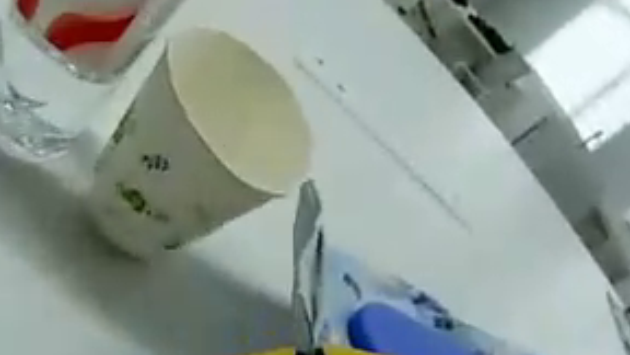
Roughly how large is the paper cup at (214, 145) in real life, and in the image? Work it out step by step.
True size: about 9.3 cm
Endpoints: (147, 254), (266, 62)
Size in pixels = sqrt((266 - 147)^2 + (254 - 62)^2) = 226 px
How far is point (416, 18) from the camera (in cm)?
329.4
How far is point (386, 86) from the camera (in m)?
0.585
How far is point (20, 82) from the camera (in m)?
0.140
